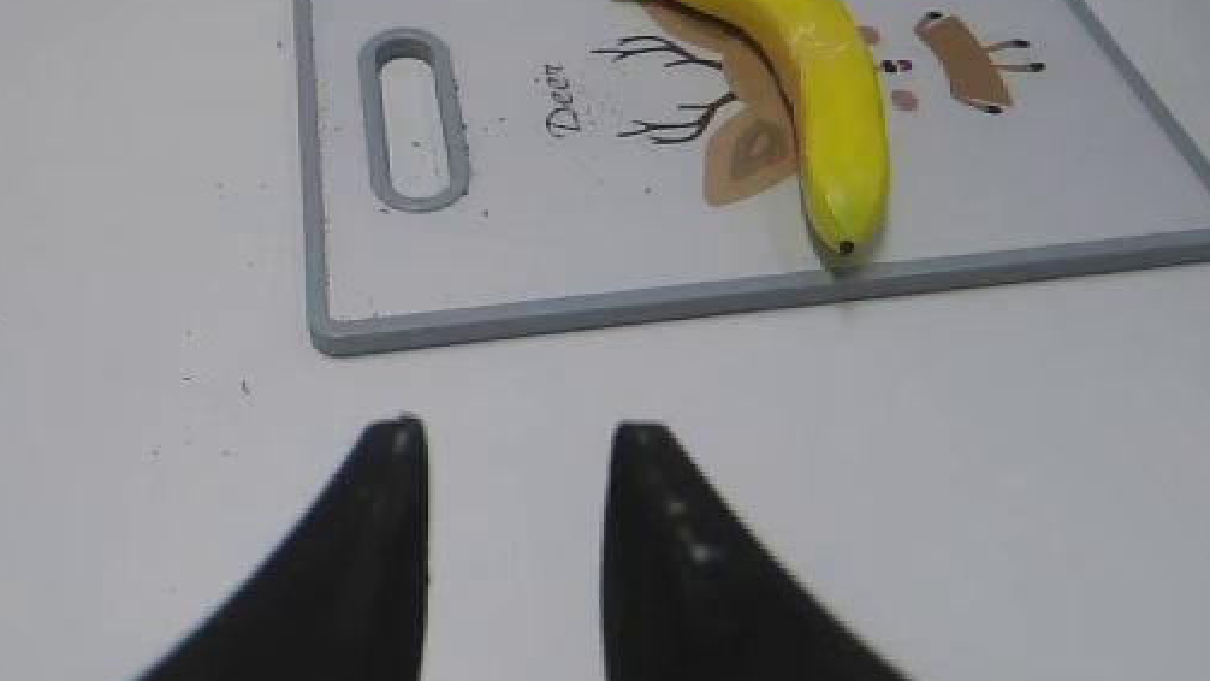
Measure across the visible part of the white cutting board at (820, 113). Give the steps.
True size ~ 35.0 cm
Endpoints: (304, 160), (1143, 84)
Apparent size = sqrt((1143 - 304)**2 + (160 - 84)**2) = 842 px
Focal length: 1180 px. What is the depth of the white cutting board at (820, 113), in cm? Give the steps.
Distance = focal length * true size / apparent size = 1180 * 35.0 / 842 = 49.0 cm
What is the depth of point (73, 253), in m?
0.44
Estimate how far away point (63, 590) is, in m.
0.35
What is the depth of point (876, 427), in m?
0.40
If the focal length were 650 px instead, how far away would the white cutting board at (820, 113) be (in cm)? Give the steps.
Distance = focal length * true size / apparent size = 650 * 35.0 / 842 = 27.0 cm
